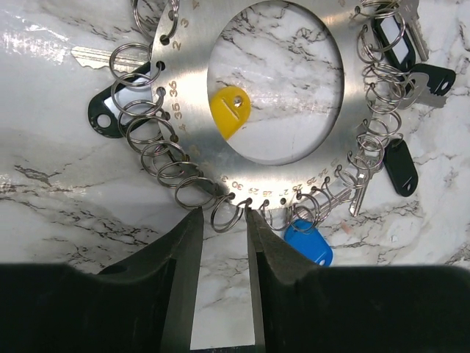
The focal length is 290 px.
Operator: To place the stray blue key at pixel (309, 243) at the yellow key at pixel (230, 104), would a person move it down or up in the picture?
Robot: Up
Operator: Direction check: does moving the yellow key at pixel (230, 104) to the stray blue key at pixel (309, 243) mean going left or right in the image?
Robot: Right
